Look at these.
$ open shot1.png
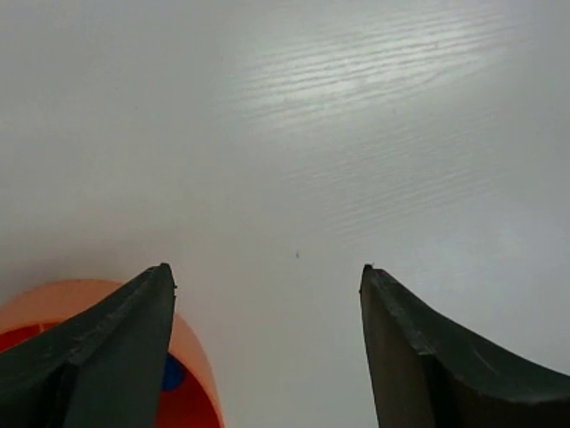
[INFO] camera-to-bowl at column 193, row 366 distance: 25.4 cm.
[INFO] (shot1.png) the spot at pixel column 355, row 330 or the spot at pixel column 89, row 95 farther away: The spot at pixel column 355, row 330.
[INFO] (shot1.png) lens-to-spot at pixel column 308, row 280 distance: 35.6 cm.
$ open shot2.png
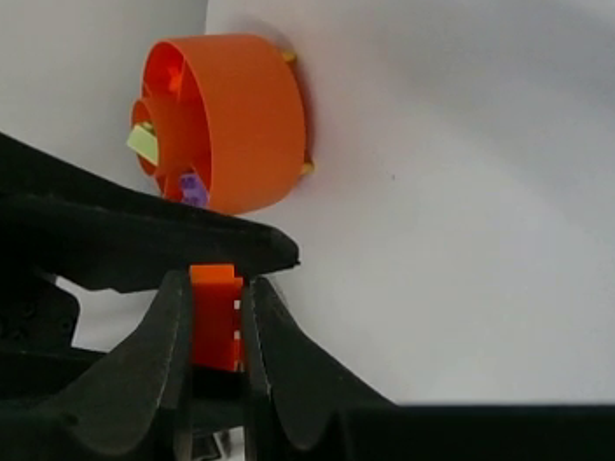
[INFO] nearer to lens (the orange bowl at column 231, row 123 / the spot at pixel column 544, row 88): The spot at pixel column 544, row 88.
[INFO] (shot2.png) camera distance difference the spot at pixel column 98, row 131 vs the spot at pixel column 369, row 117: 32.1 cm.
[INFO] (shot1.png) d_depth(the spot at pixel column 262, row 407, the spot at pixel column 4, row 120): 5.6 cm.
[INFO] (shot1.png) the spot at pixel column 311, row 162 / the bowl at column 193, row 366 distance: 14.9 cm.
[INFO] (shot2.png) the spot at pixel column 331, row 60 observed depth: 49.5 cm.
